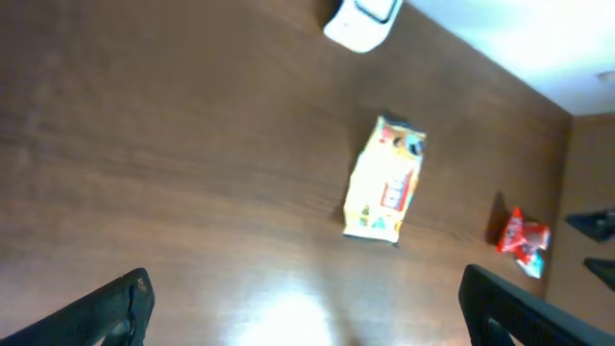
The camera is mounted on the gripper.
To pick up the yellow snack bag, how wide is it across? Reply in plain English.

In reality, the yellow snack bag is 4.6 inches wide.

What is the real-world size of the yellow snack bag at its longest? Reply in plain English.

The maximum extent of the yellow snack bag is roughly 8.3 inches.

